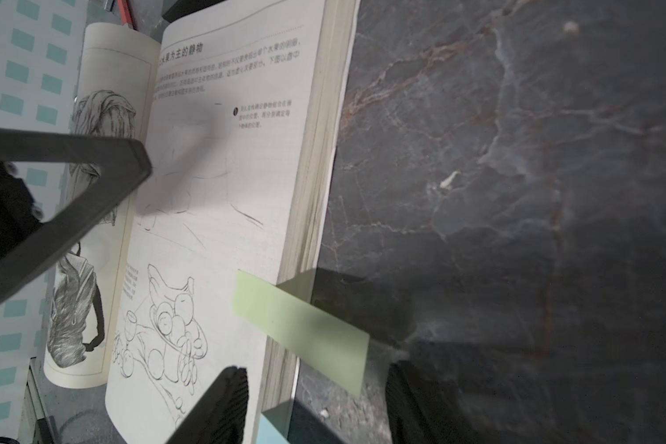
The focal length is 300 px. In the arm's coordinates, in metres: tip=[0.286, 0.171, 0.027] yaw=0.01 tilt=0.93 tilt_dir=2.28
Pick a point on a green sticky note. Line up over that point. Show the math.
Green sticky note: at (304, 331)
Going straight down, the gripper lands at: (334, 383)
Gap right in the image ≈ -0.015 m
Gap up in the image ≈ 0.015 m
Image right, in the arm's axes = (cos(yaw), sin(yaw)) = (cos(0.01), sin(0.01)) = (1.000, 0.010)
Image up, in the arm's axes = (-sin(yaw), cos(yaw)) = (-0.010, 1.000)
Move = gap right × image right + gap up × image up = -0.015 × (1.000, 0.010) + 0.015 × (-0.010, 1.000) = (-0.015, 0.015) m
Goal = tip + move = (0.286, 0.171) + (-0.015, 0.015) = (0.271, 0.186) m
Length of the move = √((-0.015)² + 0.015²) = 0.021 m
Already lined up (within 0.02 m)? 0.021 ≥ 0.02, so no
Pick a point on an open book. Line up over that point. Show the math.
Open book: at (220, 147)
Going straight down, the gripper lands at: (334, 383)
Gap right in the image ≈ -0.078 m
Gap up in the image ≈ 0.102 m
Image right, in the arm's axes = (cos(yaw), sin(yaw)) = (cos(0.01), sin(0.01)) = (1.000, 0.010)
Image up, in the arm's axes = (-sin(yaw), cos(yaw)) = (-0.010, 1.000)
Move = gap right × image right + gap up × image up = -0.078 × (1.000, 0.010) + 0.102 × (-0.010, 1.000) = (-0.079, 0.101) m
Goal = tip + move = (0.286, 0.171) + (-0.079, 0.101) = (0.207, 0.272) m
Length of the move = √((-0.079)² + 0.101²) = 0.128 m
Already lined up (within 0.02 m)? 0.128 ≥ 0.02, so no
